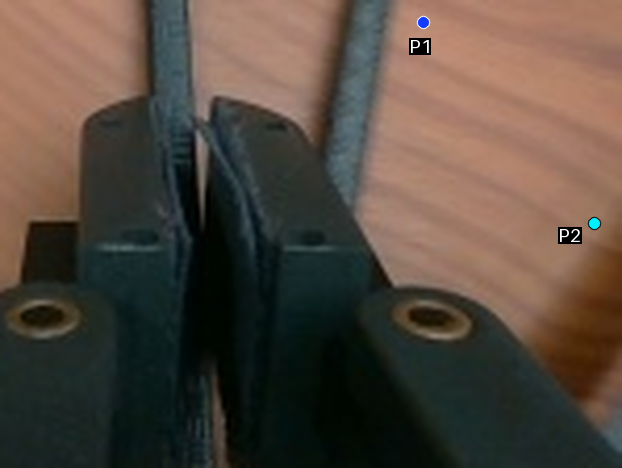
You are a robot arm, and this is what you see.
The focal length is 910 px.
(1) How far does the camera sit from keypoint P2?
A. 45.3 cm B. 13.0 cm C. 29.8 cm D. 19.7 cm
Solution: B. 13.0 cm
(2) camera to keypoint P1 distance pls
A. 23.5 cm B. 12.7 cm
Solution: B. 12.7 cm
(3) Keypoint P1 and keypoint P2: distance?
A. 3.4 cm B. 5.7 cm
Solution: A. 3.4 cm
